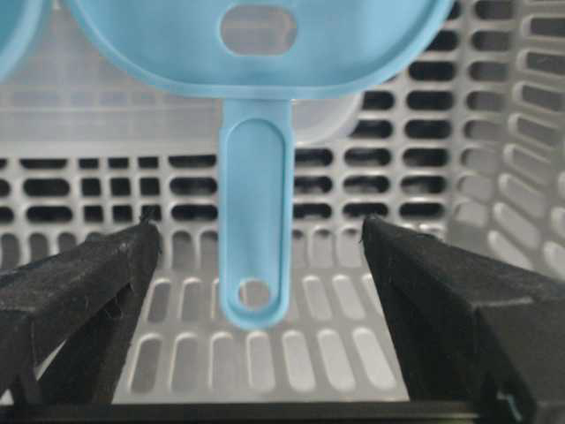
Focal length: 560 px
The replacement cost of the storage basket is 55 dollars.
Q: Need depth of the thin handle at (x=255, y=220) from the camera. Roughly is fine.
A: 8 inches.
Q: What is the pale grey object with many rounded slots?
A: A plastic basket or crate.
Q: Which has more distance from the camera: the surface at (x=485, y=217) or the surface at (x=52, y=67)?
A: The surface at (x=485, y=217).
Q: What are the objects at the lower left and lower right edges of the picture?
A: The dark fingers of a gripper.
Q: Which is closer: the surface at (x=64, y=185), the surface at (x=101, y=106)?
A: The surface at (x=101, y=106).
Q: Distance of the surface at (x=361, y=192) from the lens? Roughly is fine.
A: 11 inches.
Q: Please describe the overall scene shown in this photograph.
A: A light blue plastic utensil with a flat handle hangs or rests in front of a pale grey, slotted plastic basket or crate. Two dark gripper fingers extend into the view from the lower left and lower right. A translucent, whitish item is visible behind the blue utensil.
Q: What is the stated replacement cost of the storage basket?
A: The stated replacement cost is 55 dollars.
